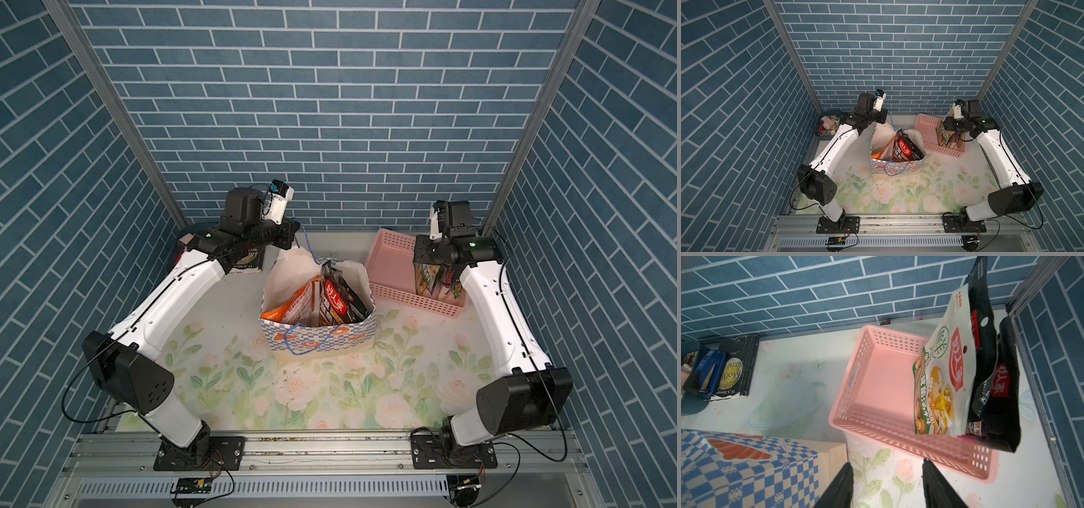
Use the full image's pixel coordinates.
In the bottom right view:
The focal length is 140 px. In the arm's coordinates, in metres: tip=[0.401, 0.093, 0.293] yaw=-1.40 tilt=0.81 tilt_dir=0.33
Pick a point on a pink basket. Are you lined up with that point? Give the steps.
Pink basket: pixel (855, 378)
Spot straight below the gripper: (902, 448)
Offset right in the image: about -0.119 m
Offset up in the image: about 0.158 m
Image right, in the arm's axes = (cos(yaw), sin(yaw)) = (cos(-1.40), sin(-1.40)) = (0.170, -0.985)
Image up, in the arm's axes = (-sin(yaw), cos(yaw)) = (0.985, 0.170)
Move = offset right * image right + offset up * image up = -0.119 * (0.170, -0.985) + 0.158 * (0.985, 0.170) = (0.135, 0.144) m
Target = tip + move = (0.401, 0.093) + (0.135, 0.144) = (0.536, 0.237) m
Length of the move = sqrt(0.135^2 + 0.144^2) = 0.197 m
Lined up (within 0.02 m)? 0.197 >= 0.02, so no
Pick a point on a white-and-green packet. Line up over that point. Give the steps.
White-and-green packet: pixel (943, 378)
Spot straight below the gripper: (902, 448)
Offset right in the image: about 0.070 m
Offset up in the image: about 0.098 m
Image right, in the arm's axes = (cos(yaw), sin(yaw)) = (cos(-1.40), sin(-1.40)) = (0.170, -0.985)
Image up, in the arm's axes = (-sin(yaw), cos(yaw)) = (0.985, 0.170)
Move = offset right * image right + offset up * image up = 0.070 * (0.170, -0.985) + 0.098 * (0.985, 0.170) = (0.108, -0.052) m
Target = tip + move = (0.401, 0.093) + (0.108, -0.052) = (0.509, 0.041) m
Length of the move = sqrt(0.108^2 + (-0.052)^2) = 0.120 m
Lined up already (within 0.02 m)? 0.120 >= 0.02, so no
